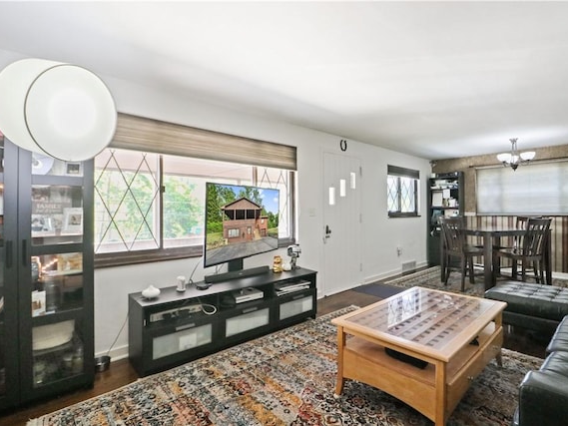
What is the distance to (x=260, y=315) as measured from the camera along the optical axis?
2728 mm

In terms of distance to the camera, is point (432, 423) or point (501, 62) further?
point (501, 62)

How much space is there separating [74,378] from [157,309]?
0.63 meters

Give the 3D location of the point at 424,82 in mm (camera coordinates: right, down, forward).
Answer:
(1175, -1094, 2498)

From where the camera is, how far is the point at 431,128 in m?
3.94

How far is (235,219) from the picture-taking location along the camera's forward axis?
2.80 m

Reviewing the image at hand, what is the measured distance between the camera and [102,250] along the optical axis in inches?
94.2

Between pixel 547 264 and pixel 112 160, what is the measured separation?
5.67 metres

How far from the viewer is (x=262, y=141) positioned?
3343 millimetres

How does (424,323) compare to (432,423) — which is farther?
(424,323)

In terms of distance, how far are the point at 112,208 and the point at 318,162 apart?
2.54 meters

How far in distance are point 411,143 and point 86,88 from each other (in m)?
4.64

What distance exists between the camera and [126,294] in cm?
242

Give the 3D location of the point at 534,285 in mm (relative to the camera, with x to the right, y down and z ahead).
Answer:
(2541, 740, 3057)

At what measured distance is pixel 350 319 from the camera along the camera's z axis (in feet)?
6.47

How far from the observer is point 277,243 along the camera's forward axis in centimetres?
326

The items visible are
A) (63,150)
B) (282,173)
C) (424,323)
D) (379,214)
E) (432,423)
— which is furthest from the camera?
(379,214)

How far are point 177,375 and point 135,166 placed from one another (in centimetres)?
173

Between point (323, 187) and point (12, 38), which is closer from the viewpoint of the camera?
point (12, 38)

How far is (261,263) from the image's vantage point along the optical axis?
3.39 meters

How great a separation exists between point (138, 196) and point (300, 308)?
192 centimetres

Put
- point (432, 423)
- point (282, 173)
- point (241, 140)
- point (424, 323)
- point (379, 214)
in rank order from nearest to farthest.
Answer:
point (432, 423) < point (424, 323) < point (241, 140) < point (282, 173) < point (379, 214)

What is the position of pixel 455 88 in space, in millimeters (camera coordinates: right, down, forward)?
(1514, -1102, 2643)
